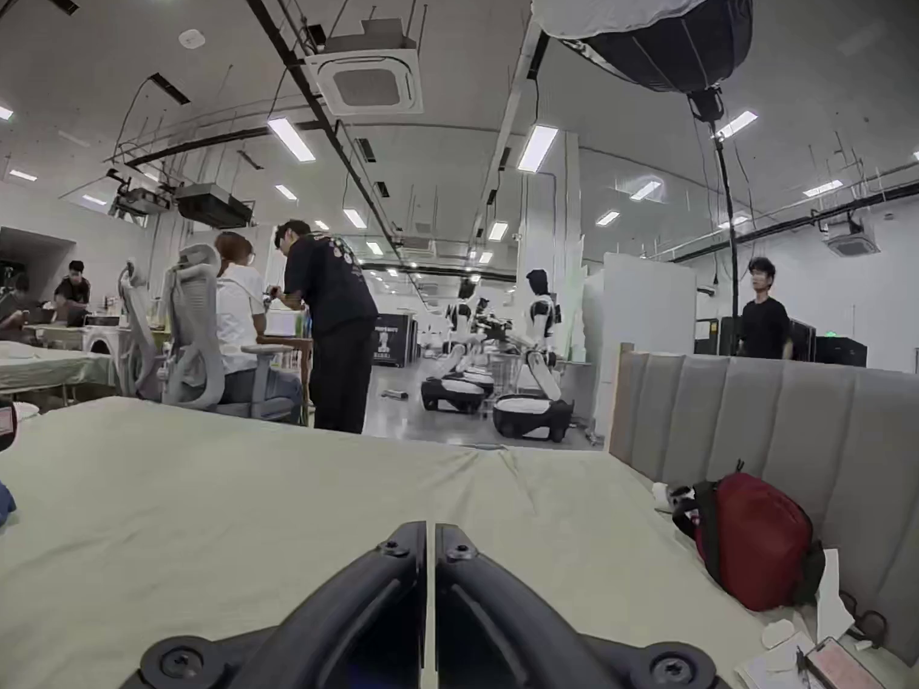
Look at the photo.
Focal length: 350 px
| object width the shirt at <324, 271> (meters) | 0.33 |
